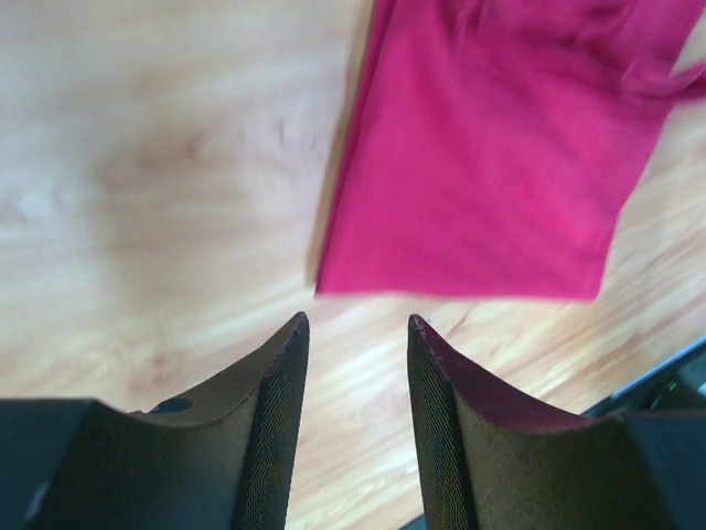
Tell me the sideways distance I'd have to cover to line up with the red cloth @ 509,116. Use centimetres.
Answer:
Right 8.5cm.
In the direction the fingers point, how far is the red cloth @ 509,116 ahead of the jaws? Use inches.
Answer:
5.7in.
